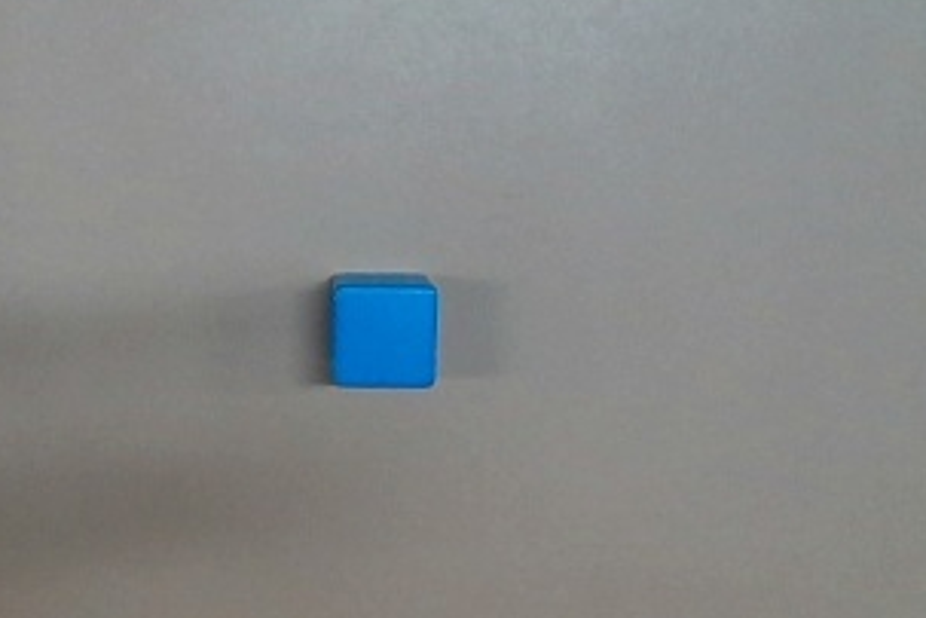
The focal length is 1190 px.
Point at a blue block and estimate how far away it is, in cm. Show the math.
Pixel: (383, 313)
Endpoints: (385, 276), (385, 387)
Apparent span = 387 - 276 = 111 px
True span ≈ 5.3 cm
Depth = focal length · true span / apparent span = 1190 · 5.3 / 111 = 56.8 cm
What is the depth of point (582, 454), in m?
0.627
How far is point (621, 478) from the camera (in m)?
0.630
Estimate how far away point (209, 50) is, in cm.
58.9
